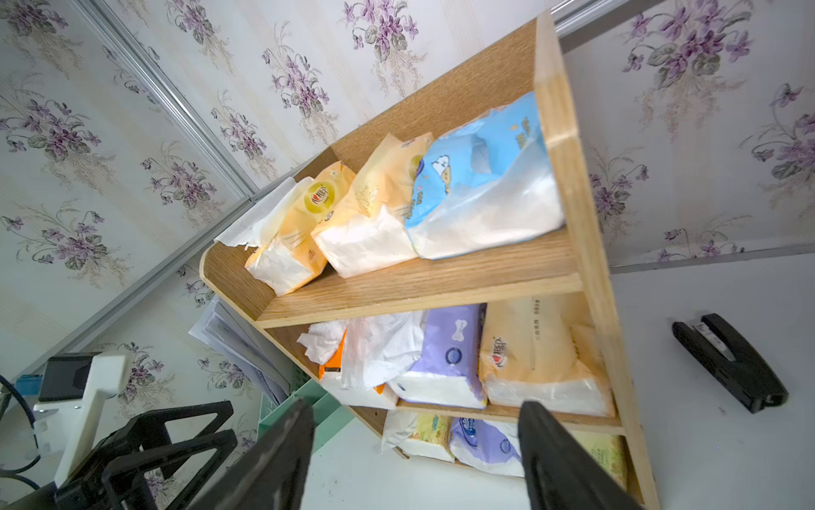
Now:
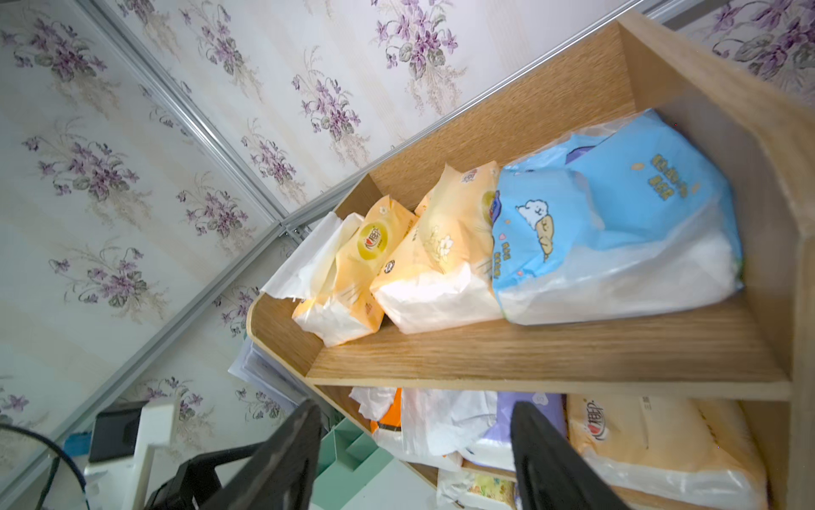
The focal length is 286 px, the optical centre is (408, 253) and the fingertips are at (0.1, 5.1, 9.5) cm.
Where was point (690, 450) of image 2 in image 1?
[560, 365]
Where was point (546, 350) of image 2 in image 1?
[442, 275]
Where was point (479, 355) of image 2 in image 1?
[395, 285]
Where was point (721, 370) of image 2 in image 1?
[544, 272]
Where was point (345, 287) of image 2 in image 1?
[288, 232]
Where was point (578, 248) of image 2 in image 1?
[459, 186]
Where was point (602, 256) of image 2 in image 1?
[473, 191]
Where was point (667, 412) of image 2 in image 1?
[550, 339]
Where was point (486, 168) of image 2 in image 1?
[422, 138]
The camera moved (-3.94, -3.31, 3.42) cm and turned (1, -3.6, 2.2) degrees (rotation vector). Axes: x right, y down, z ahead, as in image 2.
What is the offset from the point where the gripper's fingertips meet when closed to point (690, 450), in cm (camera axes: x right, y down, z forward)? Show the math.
In image 1: (560, 365)
Lens distortion: small
Without the rotation = (560, 365) rotated by (-1, 3.6, -2.2) degrees = (590, 369)
Parallax in x = 590 − 690 = -100 px
Pixels from centre = 590 − 408 = 182 px
Depth = (focal length × move right − pixels from centre × move ahead) / parallax = (286 × (-3.94) − 182 × 3.42) / (-100) = (-1126.84 − 622.44) / (-100) = -1749.28 / (-100) = 17.5 cm
Right of the camera ≈ 17.3 cm
Down from the camera ≈ 11.3 cm
From the fingertips = (right, down, depth) − fingertips = (17.3, 11.3, 17.5) − (0.1, 5.1, 9.5) = (17.2, 6.2, 8.0) cm
Would the fingertips close on that exact spot? no
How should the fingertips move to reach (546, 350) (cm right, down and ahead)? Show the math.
In image 1: (442, 275)
Lens distortion: small
Without the rotation = (442, 275) rotated by (-1, 3.6, -2.2) degrees = (461, 279)
Parallax in x = 461 − 546 = -85 px
Pixels from centre = 461 − 408 = 53 px
Depth = (focal length × move right − pixels from centre × move ahead) / parallax = (286 × (-3.94) − 53 × 3.42) / (-85) = (-1126.84 − 181.26) / (-85) = -1308.1 / (-85) = 15.4 cm
Right of the camera ≈ 7.4 cm
Down from the camera ≈ 4.8 cm
From the fingertips = (right, down, depth) − fingertips = (7.4, 4.8, 15.4) − (0.1, 5.1, 9.5) = (7.3, -0.3, 5.9) cm
Would the fingertips close on that exact spot? no
